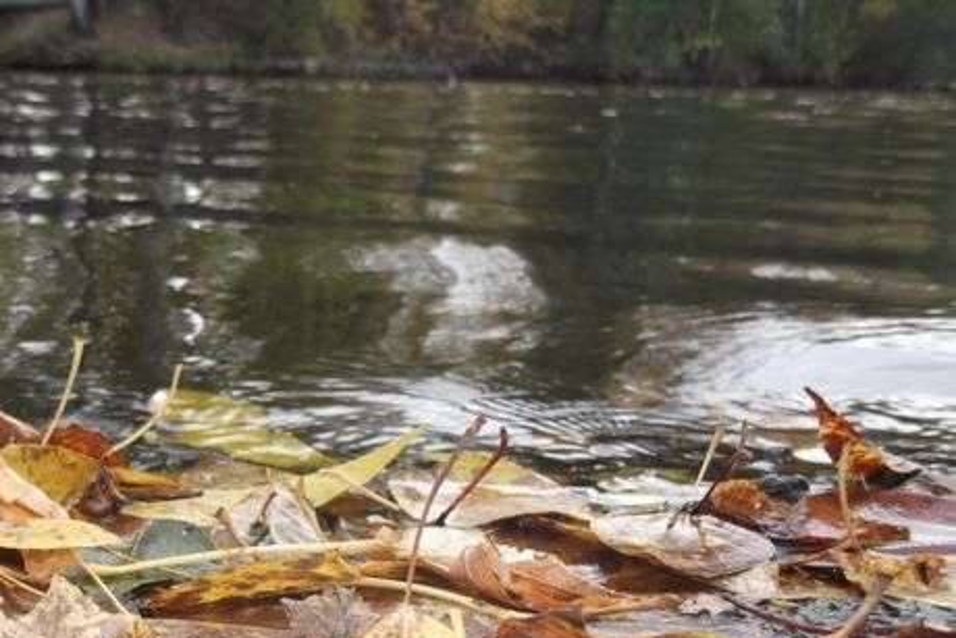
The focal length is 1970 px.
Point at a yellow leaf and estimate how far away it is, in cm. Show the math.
Location: (235, 431)
Opposite edges: (167, 406), (325, 464)
Apparent span = √((325 − 167)² + (464 − 406)²) = 168 px
Actual span ≈ 5.1 cm
Distance from the camera = focal length × actual span / apparent span = 1970 × 5.1 / 168 = 59.8 cm
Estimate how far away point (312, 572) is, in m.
0.36
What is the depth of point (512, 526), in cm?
44.4
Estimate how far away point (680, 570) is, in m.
0.40
